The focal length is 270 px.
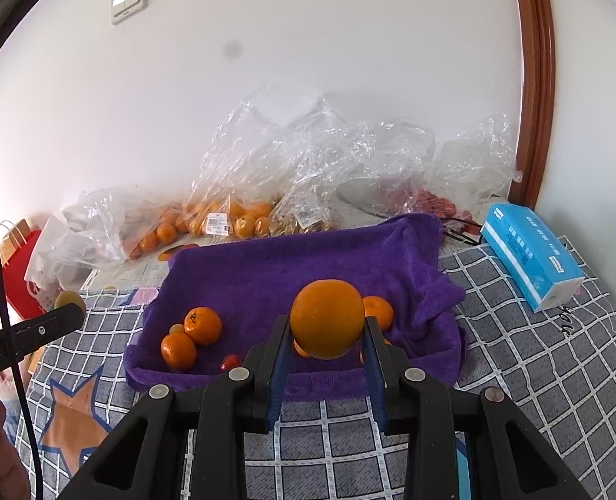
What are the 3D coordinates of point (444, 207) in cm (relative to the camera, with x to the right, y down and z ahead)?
(22.0, -7.1, 39.1)

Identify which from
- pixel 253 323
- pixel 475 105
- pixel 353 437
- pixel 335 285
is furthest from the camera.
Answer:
pixel 475 105

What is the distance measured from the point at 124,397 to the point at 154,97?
504 mm

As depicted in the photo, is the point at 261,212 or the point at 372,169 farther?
the point at 261,212

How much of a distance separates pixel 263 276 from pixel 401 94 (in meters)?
0.392

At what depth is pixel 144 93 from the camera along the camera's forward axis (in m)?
0.390

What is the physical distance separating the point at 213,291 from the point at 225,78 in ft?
1.192

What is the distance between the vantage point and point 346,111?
0.426 meters

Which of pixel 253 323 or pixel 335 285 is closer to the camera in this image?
pixel 335 285

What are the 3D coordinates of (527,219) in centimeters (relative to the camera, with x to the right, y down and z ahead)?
(29.8, -4.5, 27.4)

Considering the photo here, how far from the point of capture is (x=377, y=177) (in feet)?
1.143

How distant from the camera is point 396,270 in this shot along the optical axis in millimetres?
322

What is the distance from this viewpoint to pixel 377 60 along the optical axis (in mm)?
369

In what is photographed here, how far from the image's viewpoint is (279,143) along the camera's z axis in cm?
41.7

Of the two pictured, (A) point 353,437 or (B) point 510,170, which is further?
(B) point 510,170

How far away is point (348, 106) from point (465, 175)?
24.0 centimetres

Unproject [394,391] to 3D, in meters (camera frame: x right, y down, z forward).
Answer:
(0.025, 0.041, 0.067)

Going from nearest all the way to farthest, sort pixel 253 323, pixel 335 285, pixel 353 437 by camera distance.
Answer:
pixel 335 285
pixel 353 437
pixel 253 323

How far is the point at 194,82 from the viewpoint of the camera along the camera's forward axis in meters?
0.389

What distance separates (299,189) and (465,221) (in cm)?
26.7

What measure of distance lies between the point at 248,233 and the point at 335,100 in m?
0.274

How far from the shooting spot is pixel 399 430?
0.061 metres

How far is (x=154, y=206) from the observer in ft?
1.391
